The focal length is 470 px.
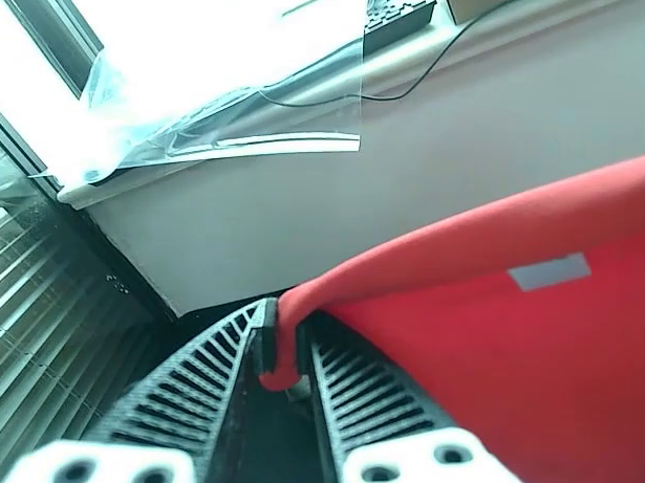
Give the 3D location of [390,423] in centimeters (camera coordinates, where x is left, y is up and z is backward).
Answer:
(-1.3, -3.4, -8.8)

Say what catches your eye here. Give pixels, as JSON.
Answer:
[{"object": "small pale tag", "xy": [549, 271]}]

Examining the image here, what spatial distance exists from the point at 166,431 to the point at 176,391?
11 mm

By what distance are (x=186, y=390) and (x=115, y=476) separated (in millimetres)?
26

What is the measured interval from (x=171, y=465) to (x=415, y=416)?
4.4 cm

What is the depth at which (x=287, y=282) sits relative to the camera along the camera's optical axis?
2.657 feet

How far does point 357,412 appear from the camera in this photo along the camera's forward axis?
0.091 meters

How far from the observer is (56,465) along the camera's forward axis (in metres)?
0.070

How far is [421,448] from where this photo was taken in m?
0.077

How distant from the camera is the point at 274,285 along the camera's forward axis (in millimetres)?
817

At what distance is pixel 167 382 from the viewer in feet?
0.317

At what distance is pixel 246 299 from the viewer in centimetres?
84.1

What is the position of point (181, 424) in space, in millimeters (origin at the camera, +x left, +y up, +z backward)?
(25, -33, -86)

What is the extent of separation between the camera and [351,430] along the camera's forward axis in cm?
8.7

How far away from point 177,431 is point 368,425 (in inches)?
1.35
